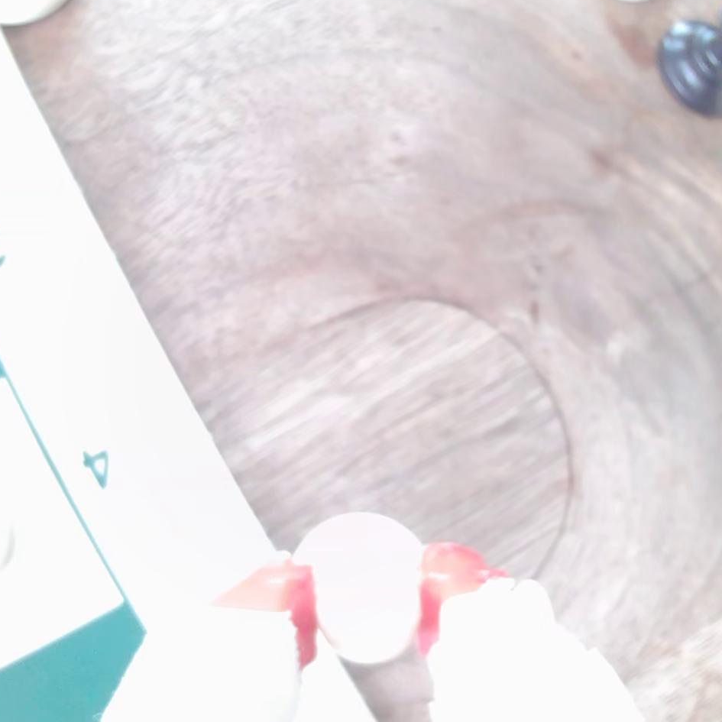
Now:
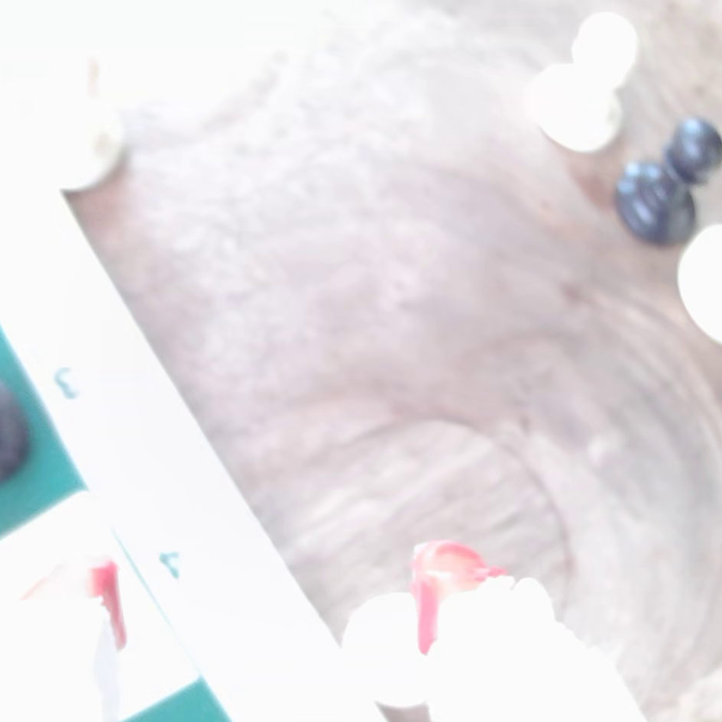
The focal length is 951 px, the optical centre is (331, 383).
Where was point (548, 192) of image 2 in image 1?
[580, 41]
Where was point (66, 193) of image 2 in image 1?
[5, 27]
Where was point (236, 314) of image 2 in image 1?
[193, 165]
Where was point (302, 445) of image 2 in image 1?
[265, 327]
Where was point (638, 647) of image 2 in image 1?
[646, 587]
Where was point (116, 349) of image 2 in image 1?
[49, 208]
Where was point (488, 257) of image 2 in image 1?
[502, 108]
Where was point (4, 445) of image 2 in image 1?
out of view
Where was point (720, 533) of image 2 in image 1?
out of view
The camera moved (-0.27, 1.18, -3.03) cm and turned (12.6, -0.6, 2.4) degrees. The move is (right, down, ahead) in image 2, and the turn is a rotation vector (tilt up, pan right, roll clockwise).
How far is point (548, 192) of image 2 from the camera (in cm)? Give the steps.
Match in image 1: (580, 41)
Lens distortion: too large to triangulate
Depth ~ 18.8 cm
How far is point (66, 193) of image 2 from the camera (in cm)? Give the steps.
Match in image 1: (5, 27)
Lens distortion: too large to triangulate
Depth ~ 17.9 cm
